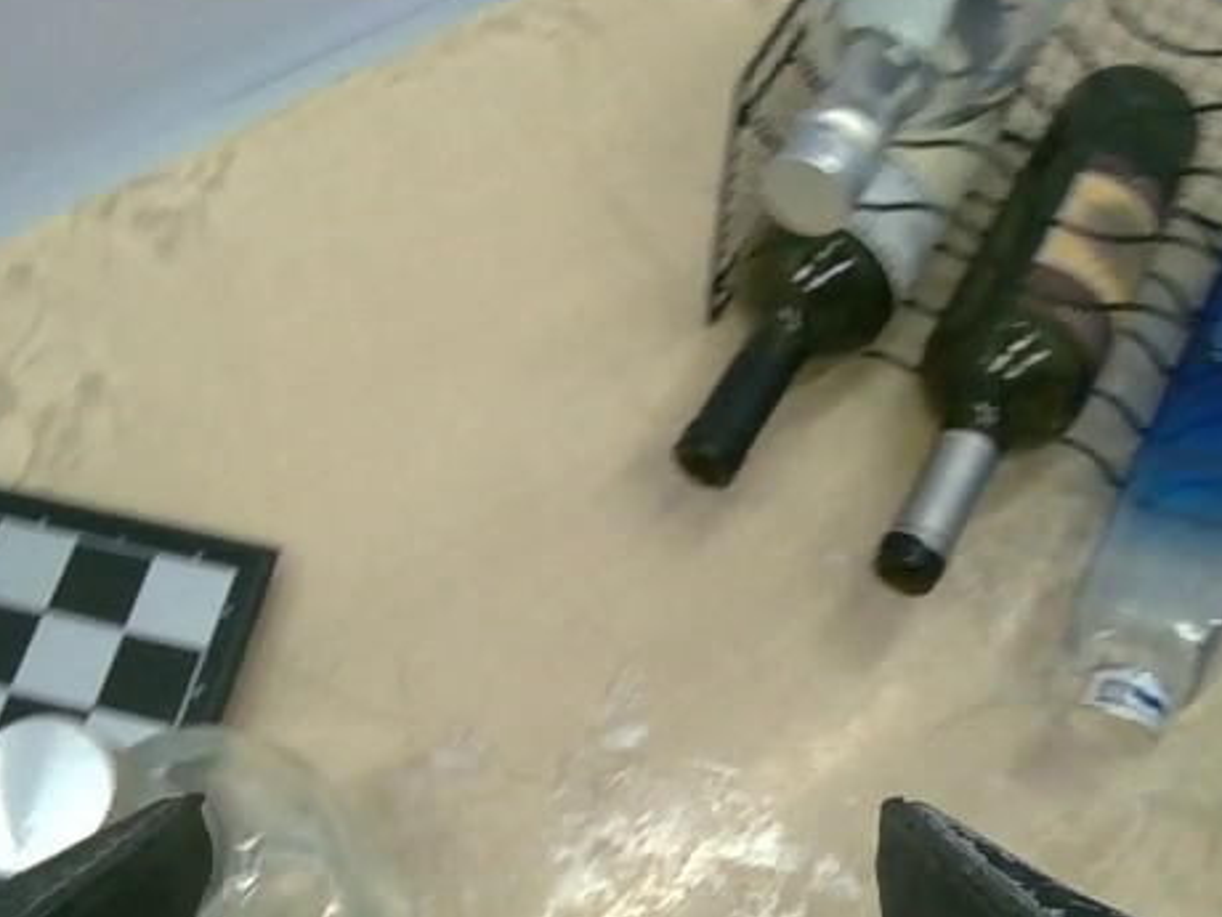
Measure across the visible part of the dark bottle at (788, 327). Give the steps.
Physical size: about 17.3 cm
Edges: (690, 475), (907, 150)
Apparent size = sqrt((907 - 690)^2 + (475 - 150)^2) = 391 px
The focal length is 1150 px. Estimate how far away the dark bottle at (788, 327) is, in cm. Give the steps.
Distance = focal length * physical size / apparent size = 1150 * 17.3 / 391 = 50.9 cm
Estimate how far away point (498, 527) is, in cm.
52.2
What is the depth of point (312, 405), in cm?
54.3
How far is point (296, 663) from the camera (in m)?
0.494
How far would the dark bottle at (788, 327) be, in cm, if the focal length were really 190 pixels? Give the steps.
Distance = focal length * physical size / apparent size = 190 * 17.3 / 391 = 8.4 cm
